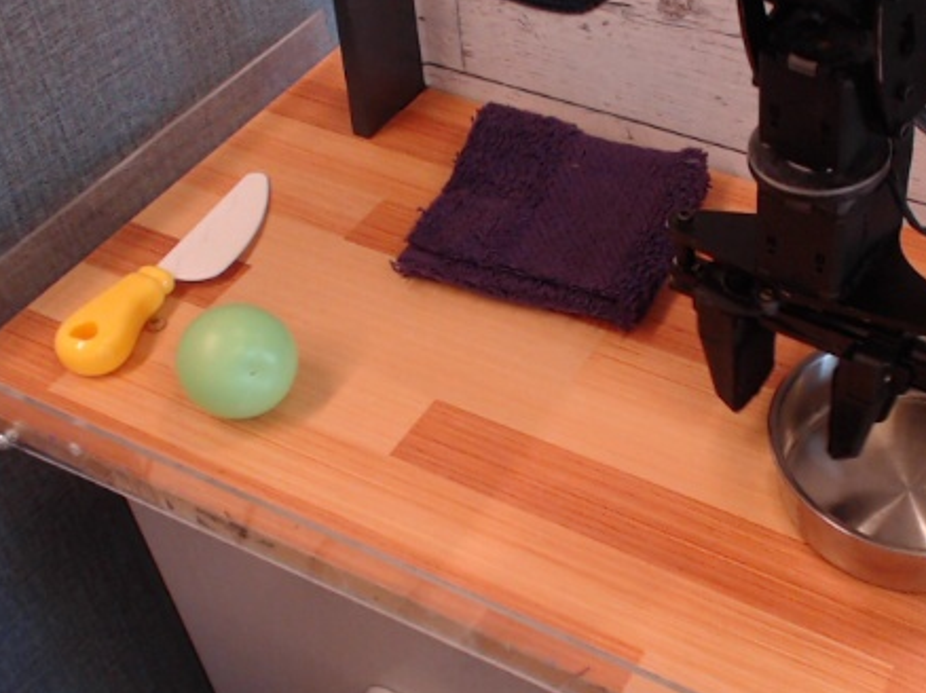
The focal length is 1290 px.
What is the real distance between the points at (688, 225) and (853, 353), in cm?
6.7
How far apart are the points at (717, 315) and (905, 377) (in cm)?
6.2
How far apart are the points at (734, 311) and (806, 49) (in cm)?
9.8
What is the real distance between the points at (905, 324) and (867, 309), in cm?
1.2
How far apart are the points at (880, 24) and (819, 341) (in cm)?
12.2
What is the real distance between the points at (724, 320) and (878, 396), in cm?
5.5
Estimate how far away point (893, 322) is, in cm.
37.6
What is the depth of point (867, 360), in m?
0.39
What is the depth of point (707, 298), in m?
0.41
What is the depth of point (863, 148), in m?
0.35
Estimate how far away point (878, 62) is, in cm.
31.8
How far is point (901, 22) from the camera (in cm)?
31.6
